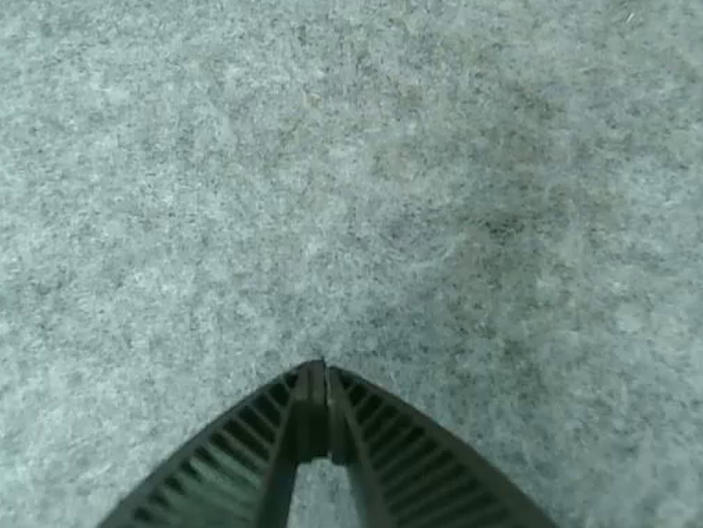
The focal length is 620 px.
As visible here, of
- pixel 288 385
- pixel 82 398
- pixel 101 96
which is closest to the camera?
pixel 288 385

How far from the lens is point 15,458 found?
150 mm

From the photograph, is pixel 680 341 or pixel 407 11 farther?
pixel 407 11

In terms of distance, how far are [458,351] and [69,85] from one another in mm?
131

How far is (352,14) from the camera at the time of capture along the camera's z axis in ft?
0.611

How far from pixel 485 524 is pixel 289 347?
8.2cm

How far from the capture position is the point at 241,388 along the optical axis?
0.155m

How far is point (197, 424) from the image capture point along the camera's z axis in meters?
0.152

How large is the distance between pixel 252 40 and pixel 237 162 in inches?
1.53

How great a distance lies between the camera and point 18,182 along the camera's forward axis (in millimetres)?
171

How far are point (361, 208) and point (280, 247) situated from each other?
0.95 inches

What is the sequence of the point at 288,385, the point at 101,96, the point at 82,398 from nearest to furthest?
the point at 288,385
the point at 82,398
the point at 101,96

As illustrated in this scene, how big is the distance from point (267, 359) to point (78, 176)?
73mm

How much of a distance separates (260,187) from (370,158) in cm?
3.1

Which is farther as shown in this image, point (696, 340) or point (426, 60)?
point (426, 60)

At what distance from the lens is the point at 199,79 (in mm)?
180

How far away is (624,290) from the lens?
6.36 inches

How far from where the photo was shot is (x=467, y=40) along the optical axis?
184 millimetres

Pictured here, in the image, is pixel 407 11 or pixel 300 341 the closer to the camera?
pixel 300 341

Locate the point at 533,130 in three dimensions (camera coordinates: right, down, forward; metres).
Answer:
(0.051, -0.037, 0.175)

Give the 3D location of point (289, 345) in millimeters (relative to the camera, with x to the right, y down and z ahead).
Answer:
(-16, 21, 158)

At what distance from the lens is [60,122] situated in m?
0.176

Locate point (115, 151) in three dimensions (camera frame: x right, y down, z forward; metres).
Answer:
(-0.065, -0.031, 0.173)
